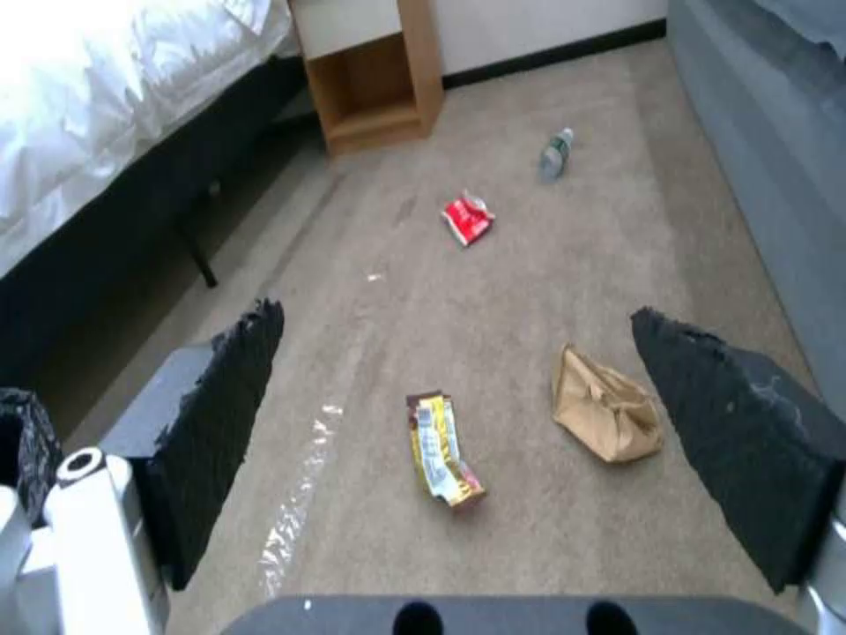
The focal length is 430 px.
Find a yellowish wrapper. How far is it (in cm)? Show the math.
Location: (442, 450)
Opposite edges: (413, 459), (457, 442)
Span in the image = √((457 - 413)² + (459 - 442)²) = 47 px
Real span ≈ 7.0 cm
Depth = focal length · real span / span in the image = 430 · 7.0 / 47 = 64.0 cm
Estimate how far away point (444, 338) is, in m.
0.838
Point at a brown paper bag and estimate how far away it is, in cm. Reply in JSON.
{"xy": [607, 409], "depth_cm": 57.7}
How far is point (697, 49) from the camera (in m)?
1.071
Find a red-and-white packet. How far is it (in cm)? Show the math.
Location: (468, 218)
Opposite edges: (451, 230), (485, 204)
Span in the image = √((485 - 451)² + (230 - 204)²) = 43 px
Real span ≈ 10.5 cm
Depth = focal length · real span / span in the image = 430 · 10.5 / 43 = 105.0 cm
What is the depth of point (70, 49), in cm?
84.8
